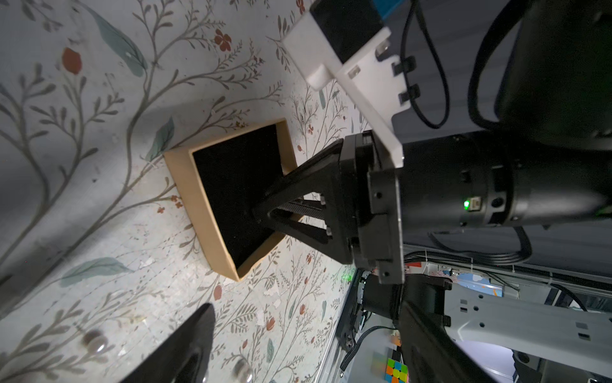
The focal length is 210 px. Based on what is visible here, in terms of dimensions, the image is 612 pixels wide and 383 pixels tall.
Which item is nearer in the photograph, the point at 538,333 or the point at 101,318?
the point at 101,318

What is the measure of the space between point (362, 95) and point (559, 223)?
4.60 inches

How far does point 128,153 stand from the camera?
4.63 inches

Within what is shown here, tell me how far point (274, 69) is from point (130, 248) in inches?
7.08

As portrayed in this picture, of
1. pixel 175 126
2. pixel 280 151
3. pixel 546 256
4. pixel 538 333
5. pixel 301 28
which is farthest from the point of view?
pixel 546 256

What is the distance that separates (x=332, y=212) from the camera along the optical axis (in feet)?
0.409

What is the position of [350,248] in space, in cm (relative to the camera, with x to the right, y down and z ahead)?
(2.8, 3.3, 13.3)

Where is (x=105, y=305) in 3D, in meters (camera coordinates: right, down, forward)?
(-0.105, 0.056, 0.112)

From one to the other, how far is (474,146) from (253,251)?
0.159 m

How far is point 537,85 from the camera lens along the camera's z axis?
7.8 cm

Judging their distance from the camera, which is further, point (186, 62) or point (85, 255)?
point (186, 62)

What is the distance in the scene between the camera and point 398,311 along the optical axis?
352 millimetres

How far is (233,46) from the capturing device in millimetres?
169

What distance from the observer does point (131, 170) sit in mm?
119

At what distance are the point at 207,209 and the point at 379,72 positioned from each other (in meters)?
0.119

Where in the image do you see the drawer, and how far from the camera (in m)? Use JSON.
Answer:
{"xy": [198, 199], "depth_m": 0.127}

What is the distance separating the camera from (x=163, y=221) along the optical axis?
134 mm

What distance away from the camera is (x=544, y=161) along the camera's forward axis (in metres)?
0.099
